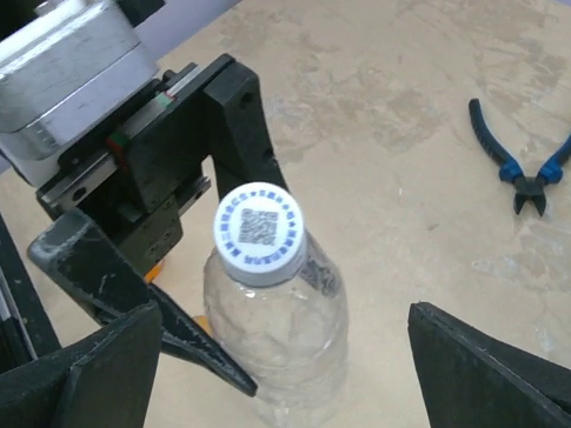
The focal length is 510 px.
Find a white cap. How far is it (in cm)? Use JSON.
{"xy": [260, 243], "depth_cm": 16.0}
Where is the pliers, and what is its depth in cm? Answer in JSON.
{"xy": [528, 185], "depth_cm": 48.7}
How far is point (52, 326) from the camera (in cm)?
55.9
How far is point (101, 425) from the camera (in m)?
0.097
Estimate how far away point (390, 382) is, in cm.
44.1
